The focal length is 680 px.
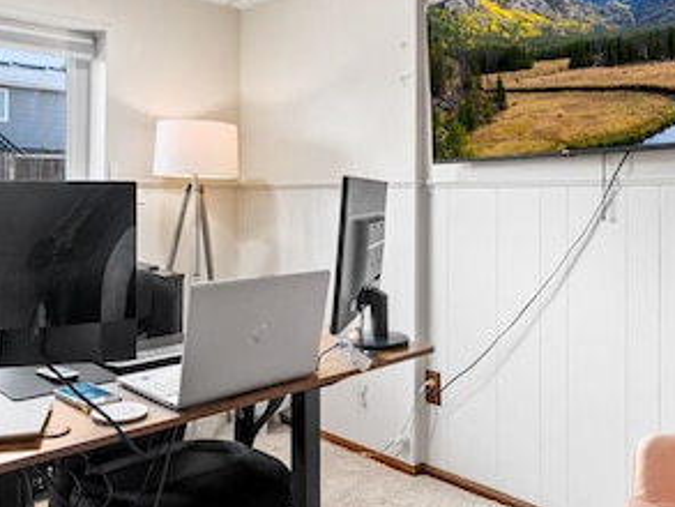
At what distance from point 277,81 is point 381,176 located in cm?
94

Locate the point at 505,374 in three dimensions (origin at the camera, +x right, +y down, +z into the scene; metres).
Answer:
(0.67, 0.48, 2.86)

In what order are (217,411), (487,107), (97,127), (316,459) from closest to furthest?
1. (217,411)
2. (316,459)
3. (487,107)
4. (97,127)

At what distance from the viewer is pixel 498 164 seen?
9.32ft

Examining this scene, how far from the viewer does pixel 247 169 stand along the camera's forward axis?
392 cm

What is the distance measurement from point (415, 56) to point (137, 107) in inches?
58.7

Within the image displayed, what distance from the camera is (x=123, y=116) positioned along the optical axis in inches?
135

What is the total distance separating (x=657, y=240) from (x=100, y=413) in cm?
194

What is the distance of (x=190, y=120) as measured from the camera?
11.4 feet

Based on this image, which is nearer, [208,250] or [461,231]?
[461,231]

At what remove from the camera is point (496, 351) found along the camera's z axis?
2.89 metres

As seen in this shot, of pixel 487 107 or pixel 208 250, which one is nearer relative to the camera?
pixel 487 107

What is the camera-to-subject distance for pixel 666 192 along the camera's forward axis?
2398mm

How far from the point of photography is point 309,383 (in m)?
1.69

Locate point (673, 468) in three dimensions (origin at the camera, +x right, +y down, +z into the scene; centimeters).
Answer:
(84, 53, 183)

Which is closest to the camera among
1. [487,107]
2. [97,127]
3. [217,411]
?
[217,411]

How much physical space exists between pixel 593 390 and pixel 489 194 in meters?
0.84

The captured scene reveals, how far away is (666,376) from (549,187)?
77 cm

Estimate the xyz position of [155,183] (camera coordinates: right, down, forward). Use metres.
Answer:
(-0.98, -0.38, 3.56)

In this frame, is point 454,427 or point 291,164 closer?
point 454,427

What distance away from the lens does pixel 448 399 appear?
3.07 metres

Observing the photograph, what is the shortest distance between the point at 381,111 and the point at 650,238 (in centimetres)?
132

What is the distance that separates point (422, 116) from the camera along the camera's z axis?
307cm
